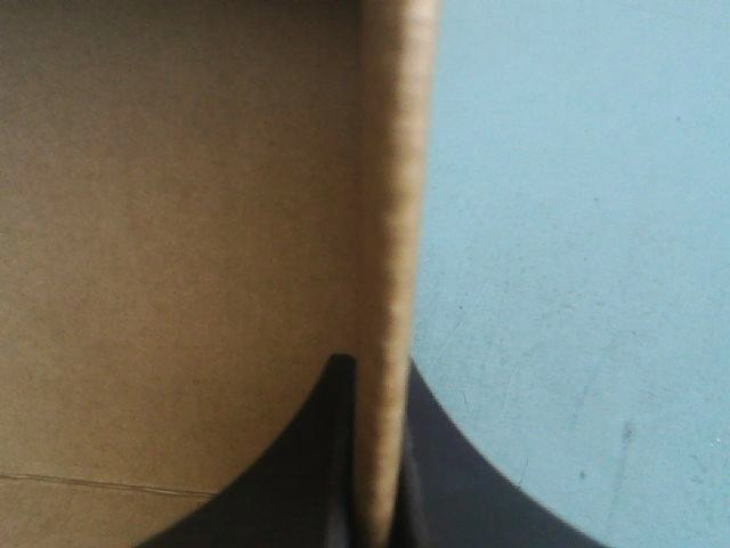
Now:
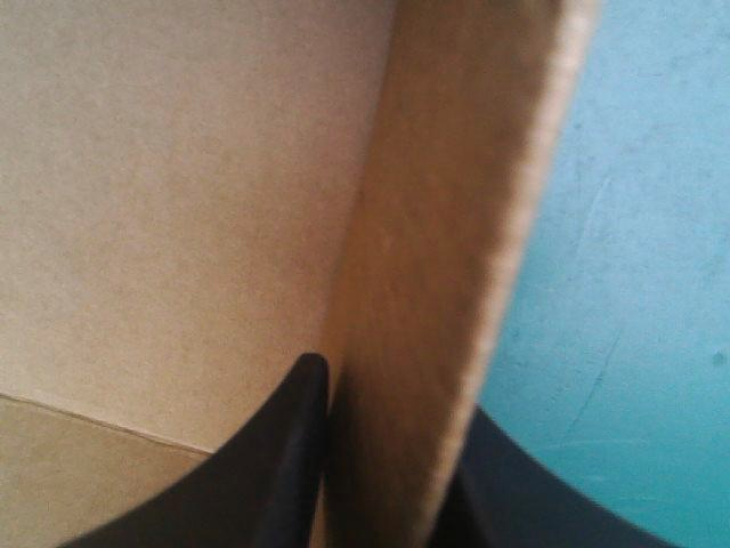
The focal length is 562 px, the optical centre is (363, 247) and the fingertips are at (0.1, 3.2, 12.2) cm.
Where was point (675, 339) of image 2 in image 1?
[558, 462]
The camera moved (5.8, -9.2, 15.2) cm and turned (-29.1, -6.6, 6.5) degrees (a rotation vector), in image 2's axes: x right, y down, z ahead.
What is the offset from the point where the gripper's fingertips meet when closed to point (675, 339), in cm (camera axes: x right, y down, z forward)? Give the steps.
Same point in image 1: (558, 462)
Lens distortion: small
Corrected for the turn = (558, 462) rotated by (29.1, 6.6, -6.5) degrees = (630, 143)
Shift in y = 143 - 339 = -196 px
Pixels from centre = 143 - 247 = -104 px
Depth = (focal length · move down - pixels from centre · move ahead) / shift = (562 · (-9.2) - (-104) · 15.2) / (-196) = (-5170.4 - (-1580.8)) / (-196) = -3589.6 / (-196) = 18.3 cm
Right of the camera ≈ 10.0 cm
Down from the camera ≈ 3.0 cm
Offset = (right, down, depth) - fingertips = (10.0, 3.0, 18.3) - (0.1, 3.2, 12.2) = (9.9, -0.2, 6.1) cm
If I closed now, would that point be between the fingertips? no
